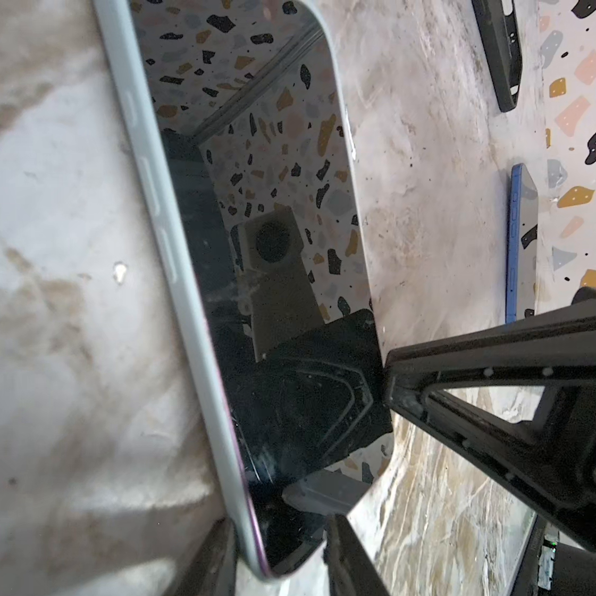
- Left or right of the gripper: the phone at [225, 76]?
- left
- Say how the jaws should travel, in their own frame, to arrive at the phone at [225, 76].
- 1.2 cm left, 10.2 cm up and 4.6 cm forward
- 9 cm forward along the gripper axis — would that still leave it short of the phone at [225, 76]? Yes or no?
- no
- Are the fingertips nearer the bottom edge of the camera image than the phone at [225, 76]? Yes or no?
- yes
